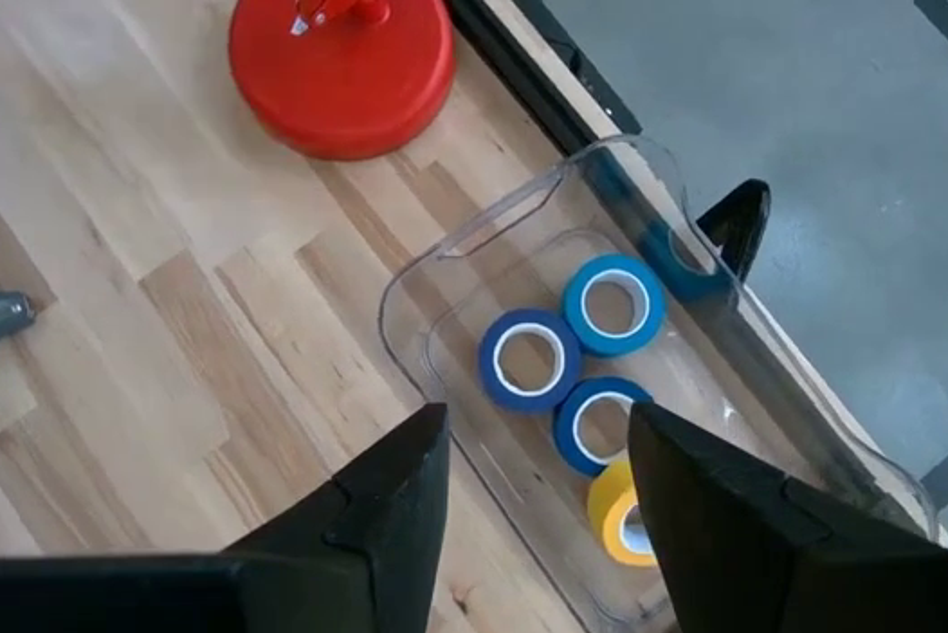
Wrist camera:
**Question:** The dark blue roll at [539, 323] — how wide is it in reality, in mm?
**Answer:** About 60 millimeters.

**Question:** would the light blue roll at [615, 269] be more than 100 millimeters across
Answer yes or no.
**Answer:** No.

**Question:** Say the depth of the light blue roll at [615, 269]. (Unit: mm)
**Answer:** Somewhere near 358 millimeters.

